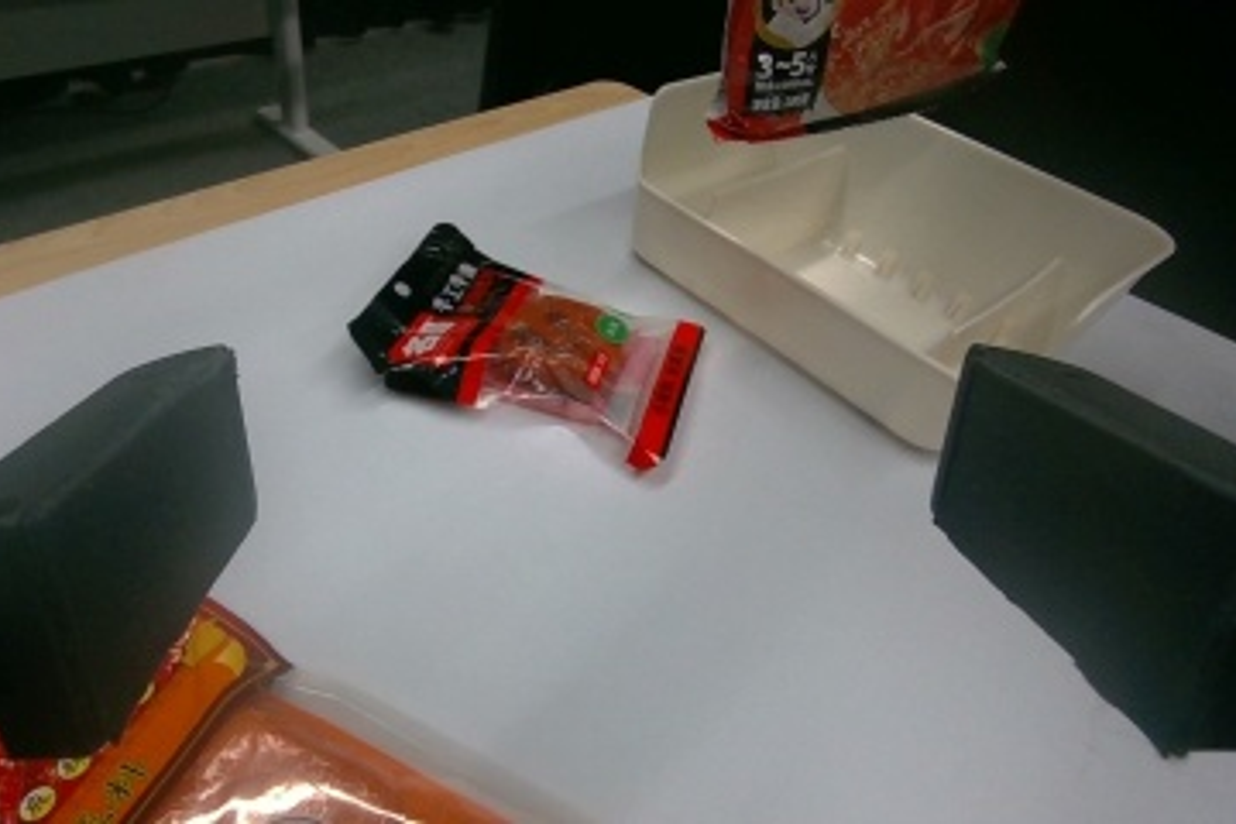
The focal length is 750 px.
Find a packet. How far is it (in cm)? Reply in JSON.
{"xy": [472, 334], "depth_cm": 34.2}
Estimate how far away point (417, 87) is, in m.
2.15
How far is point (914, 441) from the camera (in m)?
0.35
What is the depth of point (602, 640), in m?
0.26
